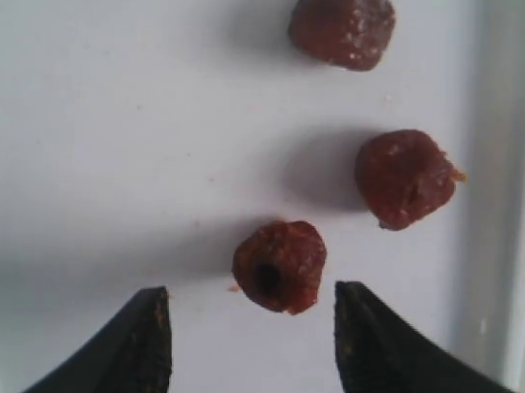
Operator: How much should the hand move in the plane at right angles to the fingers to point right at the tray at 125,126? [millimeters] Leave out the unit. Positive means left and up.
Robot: (+36, +41)
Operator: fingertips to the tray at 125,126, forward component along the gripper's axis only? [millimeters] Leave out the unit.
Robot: 36
